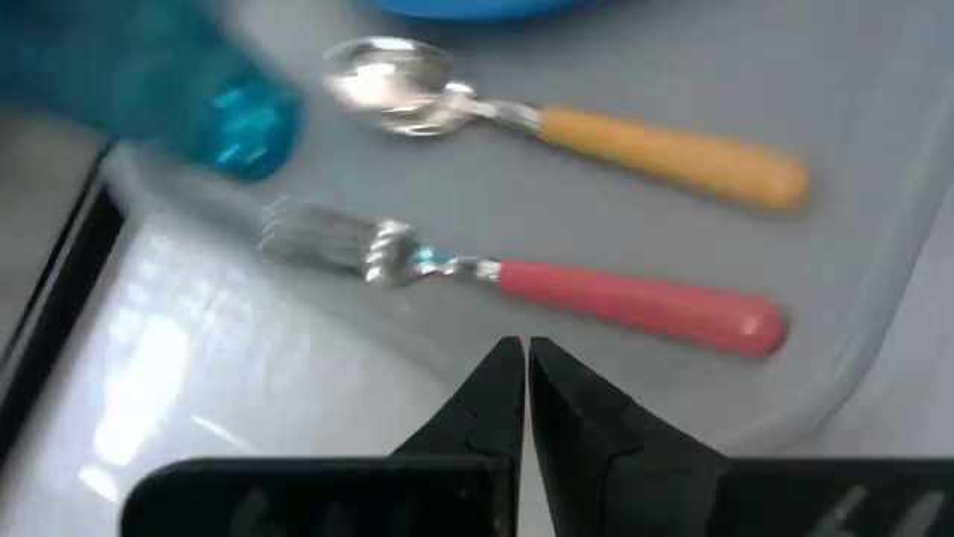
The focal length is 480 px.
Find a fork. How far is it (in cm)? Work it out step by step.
Location: (313, 236)
Endpoints: (262, 226), (785, 337)
Apparent size = sqrt((785 - 262)^2 + (337 - 226)^2) = 535 px
Real size: about 23.0 cm
Depth = focal length * real size / apparent size = 480 * 23.0 / 535 = 20.6 cm
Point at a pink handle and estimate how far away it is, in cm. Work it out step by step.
Location: (731, 321)
Endpoints: (499, 281), (786, 332)
Apparent size = sqrt((786 - 499)^2 + (332 - 281)^2) = 291 px
Real size: about 10.3 cm
Depth = focal length * real size / apparent size = 480 * 10.3 / 291 = 17.0 cm
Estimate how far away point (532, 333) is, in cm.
19.2
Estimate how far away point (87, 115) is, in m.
0.172
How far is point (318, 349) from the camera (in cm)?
22.0
